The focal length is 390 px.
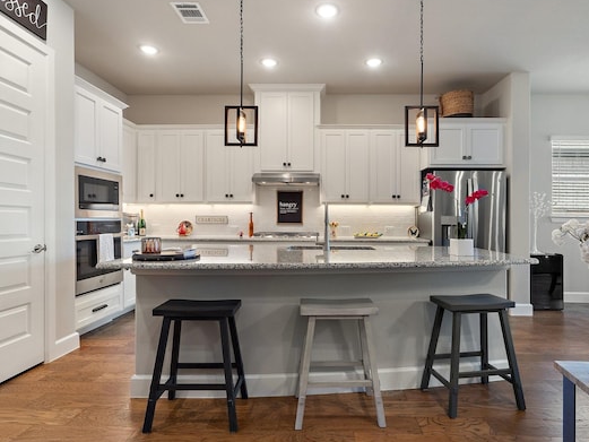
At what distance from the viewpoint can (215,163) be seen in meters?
5.23

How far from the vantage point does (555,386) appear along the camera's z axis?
2.60m

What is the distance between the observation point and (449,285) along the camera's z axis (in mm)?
2596

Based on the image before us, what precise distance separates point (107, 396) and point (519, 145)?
491 centimetres

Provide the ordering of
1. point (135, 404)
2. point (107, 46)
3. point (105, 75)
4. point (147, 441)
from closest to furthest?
point (147, 441), point (135, 404), point (107, 46), point (105, 75)

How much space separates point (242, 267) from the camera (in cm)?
208

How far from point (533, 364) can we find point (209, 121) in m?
4.81

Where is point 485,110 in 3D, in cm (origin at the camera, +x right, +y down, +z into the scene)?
(265, -154, 530)

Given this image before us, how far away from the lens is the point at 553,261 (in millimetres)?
4819

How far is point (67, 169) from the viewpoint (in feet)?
10.9

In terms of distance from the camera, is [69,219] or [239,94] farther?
[239,94]

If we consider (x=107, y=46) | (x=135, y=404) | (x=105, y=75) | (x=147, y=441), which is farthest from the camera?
(x=105, y=75)

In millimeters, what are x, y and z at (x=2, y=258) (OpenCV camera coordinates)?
(-1950, 251, 2662)

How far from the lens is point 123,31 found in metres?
3.77

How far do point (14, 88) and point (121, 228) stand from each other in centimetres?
182

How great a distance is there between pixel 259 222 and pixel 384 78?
2528mm

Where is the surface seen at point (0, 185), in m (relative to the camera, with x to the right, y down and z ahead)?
(-1.96, -0.23, 2.65)

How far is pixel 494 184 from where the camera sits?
4611 millimetres

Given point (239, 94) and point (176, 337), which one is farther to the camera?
point (239, 94)

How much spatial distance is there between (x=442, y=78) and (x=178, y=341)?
14.3 feet

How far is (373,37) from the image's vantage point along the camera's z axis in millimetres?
3777

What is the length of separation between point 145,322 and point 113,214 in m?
2.04
